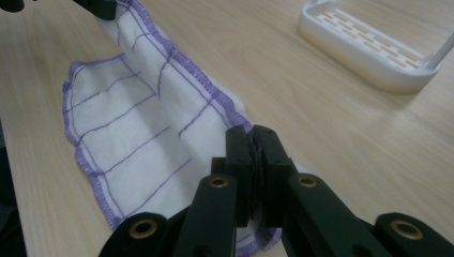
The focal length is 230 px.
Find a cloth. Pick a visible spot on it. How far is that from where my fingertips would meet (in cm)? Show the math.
Where the fingertips would meet: pixel (244, 146), depth ≈ 11.2 cm
Cloth: pixel (161, 123), depth ≈ 21.2 cm
Ahead = object depth − fingertip depth = 21.2 − 11.2 = 10.0 cm
Right of the fingertips ≈ -6.8 cm
Down from the fingertips ≈ -1.3 cm
Straight-line distance = √(ahead² + right² + down²) = √(10.0² + (-6.8)² + (-1.3)²) = 12.2 cm
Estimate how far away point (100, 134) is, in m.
0.211
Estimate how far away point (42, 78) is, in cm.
25.8
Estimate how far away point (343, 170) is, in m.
0.188
